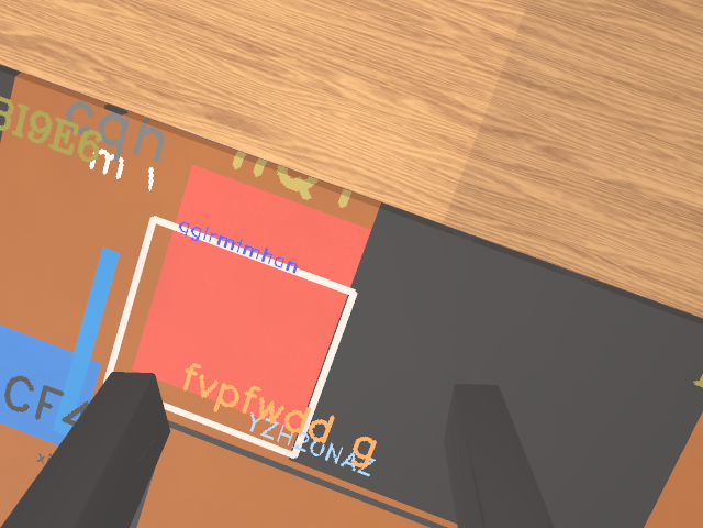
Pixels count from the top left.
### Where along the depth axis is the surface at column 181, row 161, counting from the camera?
About 16.2 cm.

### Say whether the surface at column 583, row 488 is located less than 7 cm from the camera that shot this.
No.

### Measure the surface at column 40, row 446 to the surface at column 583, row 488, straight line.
About 20.2 cm.

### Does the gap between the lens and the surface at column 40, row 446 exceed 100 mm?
Yes.

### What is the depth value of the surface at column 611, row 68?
About 76.8 cm.

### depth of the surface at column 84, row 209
About 16.7 cm.

